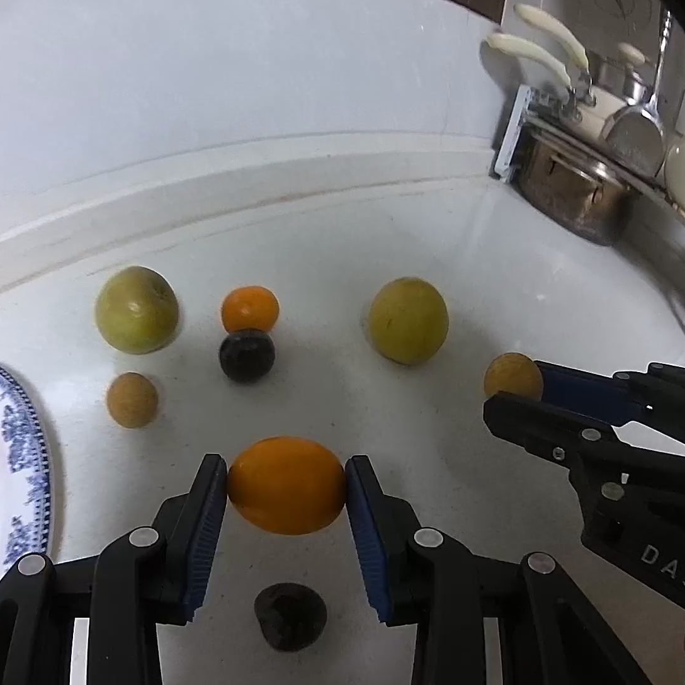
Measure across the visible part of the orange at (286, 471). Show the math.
Real size ≈ 3.0 cm
Opposite edges: (286, 436), (286, 534)
Size in the image = 534 - 436 = 98 px
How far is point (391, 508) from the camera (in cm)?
9.0
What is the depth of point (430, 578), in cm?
6.8
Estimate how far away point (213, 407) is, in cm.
20.0
